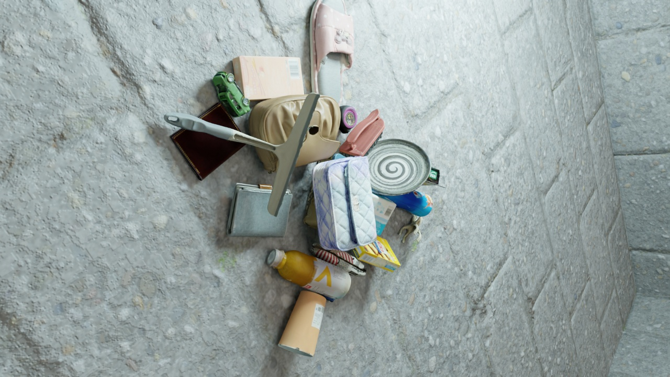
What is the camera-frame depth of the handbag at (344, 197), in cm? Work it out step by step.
Edge pixels: (338, 158), (349, 250)
Real size parallel to the image plane ≈ 19.4 cm
Apparent size = sqrt((349 - 338)^2 + (250 - 158)^2) = 93 px
Focal length ≈ 480 px
Depth = focal length * real size / apparent size = 480 * 19.4 / 93 = 100.1 cm
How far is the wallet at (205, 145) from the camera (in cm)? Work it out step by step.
Edge pixels: (183, 157), (234, 121)
Real size parallel to the image plane ≈ 11.4 cm
Apparent size = sqrt((234 - 183)^2 + (157 - 121)^2) = 62 px
Depth = focal length * real size / apparent size = 480 * 11.4 / 62 = 88.3 cm
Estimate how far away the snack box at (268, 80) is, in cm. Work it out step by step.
Edge pixels: (234, 78), (302, 78)
Real size parallel to the image plane ≈ 13.7 cm
Apparent size = 302 - 234 = 68 px
Depth = focal length * real size / apparent size = 480 * 13.7 / 68 = 96.7 cm
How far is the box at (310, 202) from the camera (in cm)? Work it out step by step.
Edge pixels: (337, 152), (307, 225)
Real size parallel to the image plane ≈ 17.9 cm
Apparent size = sqrt((337 - 307)^2 + (225 - 152)^2) = 79 px
Depth = focal length * real size / apparent size = 480 * 17.9 / 79 = 108.8 cm
